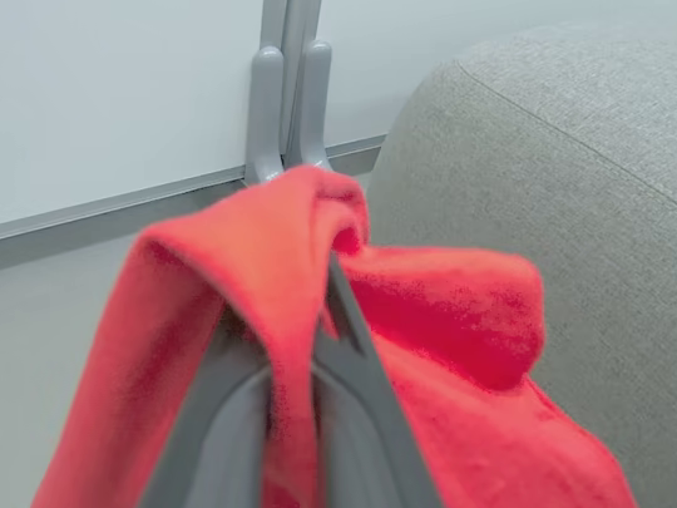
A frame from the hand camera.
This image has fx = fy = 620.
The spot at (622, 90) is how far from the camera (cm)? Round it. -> Roughly 46 cm
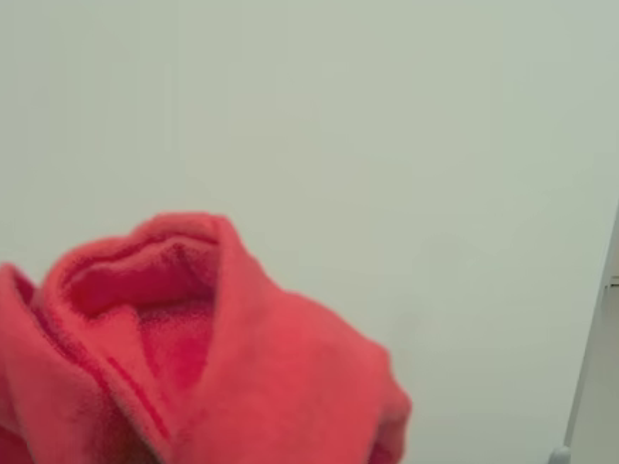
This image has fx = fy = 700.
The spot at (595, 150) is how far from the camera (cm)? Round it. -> Roughly 102 cm
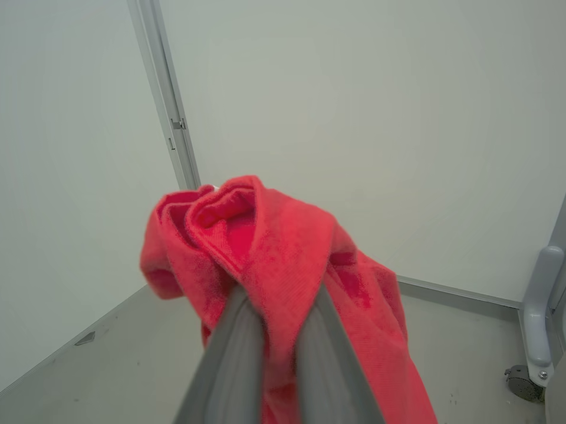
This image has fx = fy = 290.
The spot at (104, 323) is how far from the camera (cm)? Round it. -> Roughly 84 cm
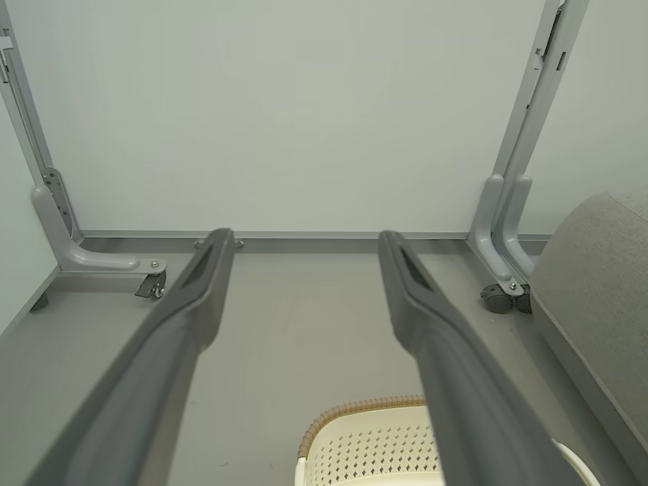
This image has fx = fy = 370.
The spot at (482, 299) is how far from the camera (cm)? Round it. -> Roughly 84 cm
